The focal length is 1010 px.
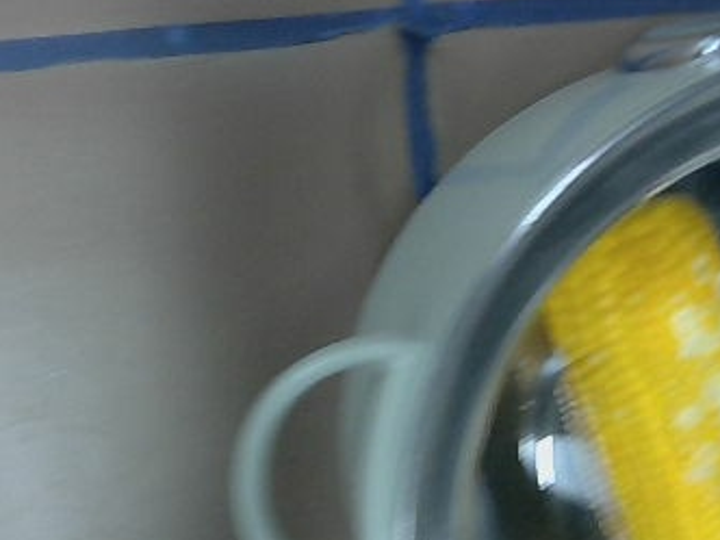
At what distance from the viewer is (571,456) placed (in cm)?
31.9

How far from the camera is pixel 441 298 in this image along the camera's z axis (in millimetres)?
237

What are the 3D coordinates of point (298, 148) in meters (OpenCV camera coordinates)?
(-0.021, -0.041, 0.346)

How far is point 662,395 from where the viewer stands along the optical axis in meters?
0.267

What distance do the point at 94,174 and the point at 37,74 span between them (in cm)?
3.6

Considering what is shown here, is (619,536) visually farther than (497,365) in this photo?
Yes

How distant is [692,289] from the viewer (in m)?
0.265

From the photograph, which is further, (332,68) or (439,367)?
(332,68)

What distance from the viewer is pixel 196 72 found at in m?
0.341

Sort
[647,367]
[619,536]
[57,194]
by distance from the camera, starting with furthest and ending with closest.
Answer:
[57,194] > [619,536] > [647,367]

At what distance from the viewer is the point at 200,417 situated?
0.352m

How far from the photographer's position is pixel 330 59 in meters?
0.344

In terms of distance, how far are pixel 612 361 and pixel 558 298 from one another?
2.2 centimetres

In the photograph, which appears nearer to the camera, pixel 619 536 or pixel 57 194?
pixel 619 536

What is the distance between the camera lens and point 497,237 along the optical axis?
0.741ft

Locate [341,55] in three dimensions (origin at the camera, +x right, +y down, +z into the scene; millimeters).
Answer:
(-6, -72, 344)

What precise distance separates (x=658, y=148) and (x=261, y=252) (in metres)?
0.160

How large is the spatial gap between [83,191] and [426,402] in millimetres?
168

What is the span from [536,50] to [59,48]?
159 millimetres

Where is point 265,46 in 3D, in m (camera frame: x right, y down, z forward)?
(-0.031, -0.074, 0.342)

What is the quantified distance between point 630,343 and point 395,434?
75mm

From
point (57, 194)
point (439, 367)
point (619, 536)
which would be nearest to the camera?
point (439, 367)

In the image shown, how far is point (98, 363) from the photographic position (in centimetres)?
34.7
